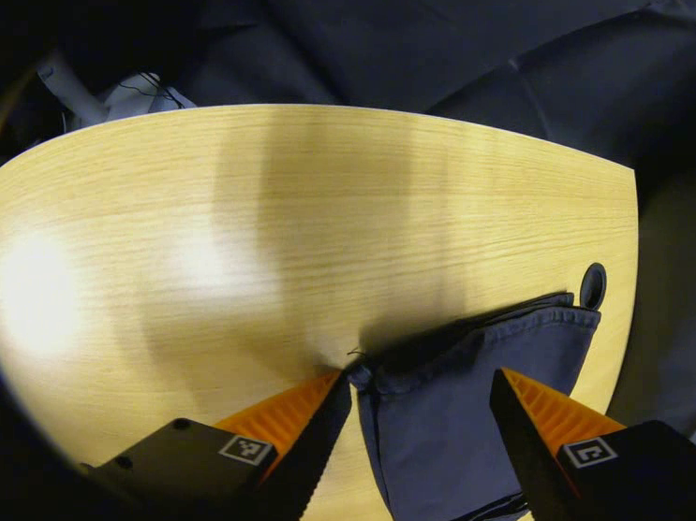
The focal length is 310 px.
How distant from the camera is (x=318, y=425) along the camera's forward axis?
10.5 centimetres

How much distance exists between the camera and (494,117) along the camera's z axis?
476mm

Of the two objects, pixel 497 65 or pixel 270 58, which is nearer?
pixel 497 65

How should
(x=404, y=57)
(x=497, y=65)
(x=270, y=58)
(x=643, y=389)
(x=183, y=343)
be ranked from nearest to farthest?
(x=183, y=343), (x=643, y=389), (x=497, y=65), (x=404, y=57), (x=270, y=58)

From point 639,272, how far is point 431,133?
363 millimetres

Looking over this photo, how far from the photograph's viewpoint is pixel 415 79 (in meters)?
0.490

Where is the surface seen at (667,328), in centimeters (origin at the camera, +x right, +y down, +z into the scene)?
(39.2, 10.8, 20.6)

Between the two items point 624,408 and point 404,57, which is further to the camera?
point 404,57

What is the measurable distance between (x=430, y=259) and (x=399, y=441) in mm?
142

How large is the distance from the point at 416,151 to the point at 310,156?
0.199ft

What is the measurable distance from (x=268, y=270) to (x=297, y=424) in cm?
7.9

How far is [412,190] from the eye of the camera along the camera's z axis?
6.26 inches

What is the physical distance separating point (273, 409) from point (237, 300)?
60mm

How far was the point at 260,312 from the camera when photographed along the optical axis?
0.144 meters

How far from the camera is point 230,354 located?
141mm

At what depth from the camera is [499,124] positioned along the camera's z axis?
48.2 centimetres

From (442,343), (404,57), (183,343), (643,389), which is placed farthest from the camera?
(404,57)

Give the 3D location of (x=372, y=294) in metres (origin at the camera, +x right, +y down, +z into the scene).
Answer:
(0.013, 0.020, 0.159)

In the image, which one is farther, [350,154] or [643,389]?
[643,389]

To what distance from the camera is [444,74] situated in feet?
1.430

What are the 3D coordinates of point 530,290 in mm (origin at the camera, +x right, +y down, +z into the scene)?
(136, 27, 194)

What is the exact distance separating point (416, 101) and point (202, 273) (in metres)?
0.623

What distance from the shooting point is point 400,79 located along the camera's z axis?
1.666 ft
